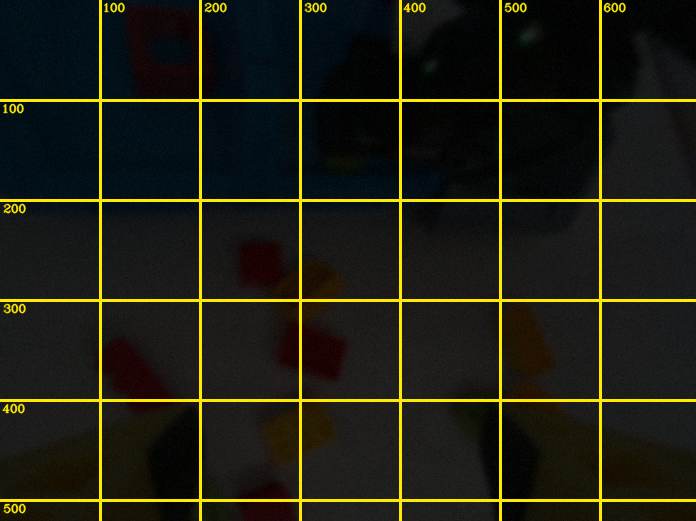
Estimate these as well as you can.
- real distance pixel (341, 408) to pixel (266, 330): 8.5 cm
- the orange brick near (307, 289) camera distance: 33.6 cm
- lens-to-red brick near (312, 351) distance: 32.2 cm
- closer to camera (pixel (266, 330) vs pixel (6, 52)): pixel (6, 52)
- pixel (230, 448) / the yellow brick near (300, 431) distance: 5.1 cm
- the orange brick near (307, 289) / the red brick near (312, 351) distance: 4.8 cm
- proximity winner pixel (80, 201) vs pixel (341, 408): pixel (80, 201)
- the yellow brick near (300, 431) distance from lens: 30.4 cm
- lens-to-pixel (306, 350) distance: 32.1 cm
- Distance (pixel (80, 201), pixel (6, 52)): 9.1 cm
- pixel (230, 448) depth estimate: 30.2 cm
